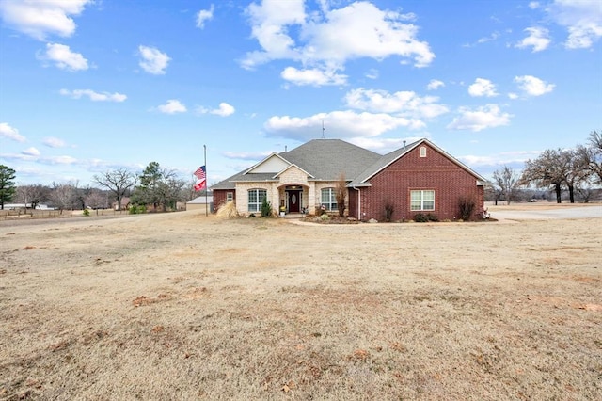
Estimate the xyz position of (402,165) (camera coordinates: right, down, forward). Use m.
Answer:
(6.79, -2.37, 21.66)

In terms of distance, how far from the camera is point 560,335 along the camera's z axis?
13.4 ft

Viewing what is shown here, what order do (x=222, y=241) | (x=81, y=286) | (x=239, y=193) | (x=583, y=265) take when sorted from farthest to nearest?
(x=239, y=193), (x=222, y=241), (x=583, y=265), (x=81, y=286)

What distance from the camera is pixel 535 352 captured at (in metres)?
3.70

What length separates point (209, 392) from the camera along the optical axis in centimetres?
311

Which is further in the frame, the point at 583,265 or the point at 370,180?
the point at 370,180

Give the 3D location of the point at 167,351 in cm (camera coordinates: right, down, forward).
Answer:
(-159, 181, 386)

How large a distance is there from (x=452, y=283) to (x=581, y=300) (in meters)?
1.94

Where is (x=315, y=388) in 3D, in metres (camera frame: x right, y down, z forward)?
(0.14, 1.83, 3.14)

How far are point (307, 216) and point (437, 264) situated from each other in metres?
15.7

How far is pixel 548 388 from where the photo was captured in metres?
3.07

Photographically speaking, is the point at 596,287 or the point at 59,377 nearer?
the point at 59,377

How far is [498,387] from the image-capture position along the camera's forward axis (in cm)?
312

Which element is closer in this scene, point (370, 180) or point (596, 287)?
point (596, 287)

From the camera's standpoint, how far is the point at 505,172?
6856 cm

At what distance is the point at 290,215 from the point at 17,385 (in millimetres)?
22474

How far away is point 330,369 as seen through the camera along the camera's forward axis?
11.3ft

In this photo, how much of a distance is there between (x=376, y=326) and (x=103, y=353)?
3445mm

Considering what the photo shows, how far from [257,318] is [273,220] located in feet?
57.5

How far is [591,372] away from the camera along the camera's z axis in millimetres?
3307

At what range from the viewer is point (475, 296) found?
563 centimetres

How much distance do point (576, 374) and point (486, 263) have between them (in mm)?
5424

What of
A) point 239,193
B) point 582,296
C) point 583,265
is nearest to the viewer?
point 582,296
